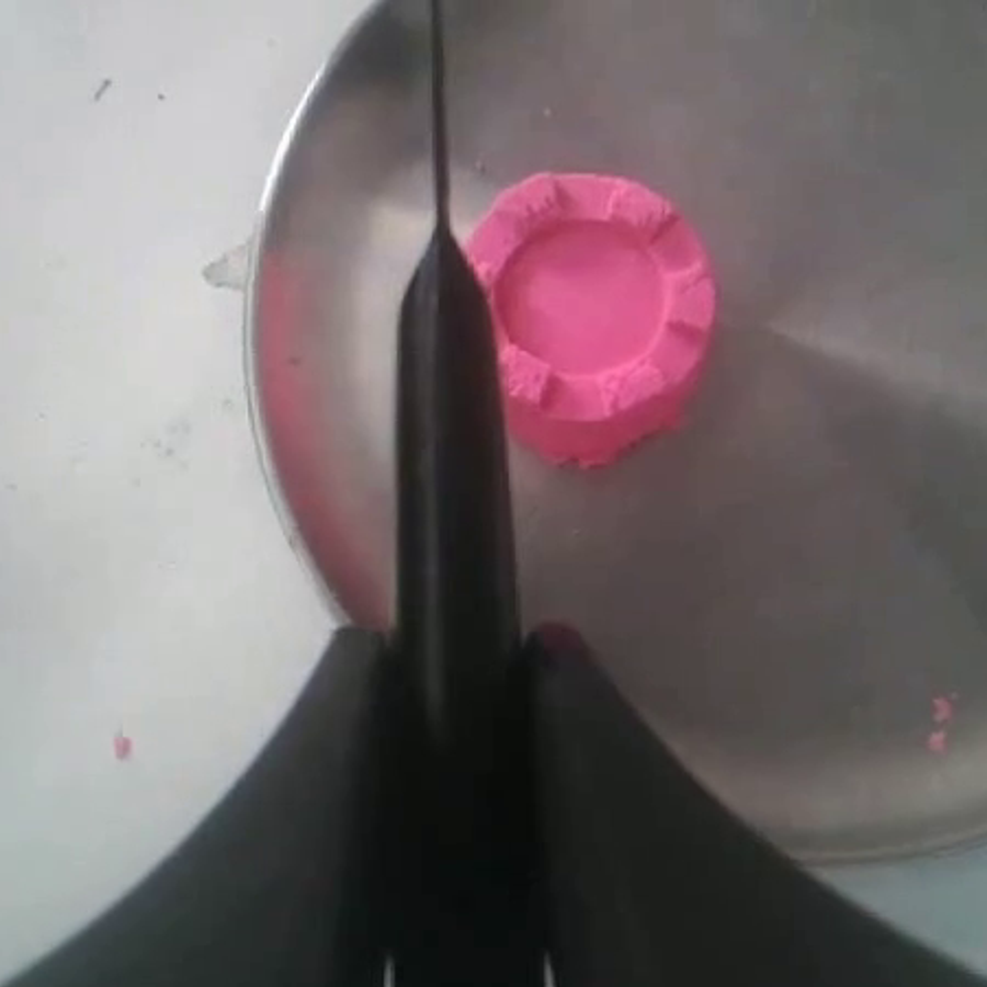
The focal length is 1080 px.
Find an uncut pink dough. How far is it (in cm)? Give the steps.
Position in the image: (595, 314)
Opposite edges: (567, 174), (635, 445)
Size in pixels = √((635 − 567)² + (445 − 174)²) = 279 px
Real size ≈ 7.0 cm
Distance = focal length × real size ÷ size in pixels = 1080 × 7.0 ÷ 279 = 27.1 cm
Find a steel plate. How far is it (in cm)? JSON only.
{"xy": [968, 439], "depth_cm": 27.7}
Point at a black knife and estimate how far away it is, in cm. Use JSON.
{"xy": [444, 398], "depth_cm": 12.9}
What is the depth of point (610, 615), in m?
0.27
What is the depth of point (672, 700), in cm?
26.6
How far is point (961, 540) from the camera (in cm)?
27.1
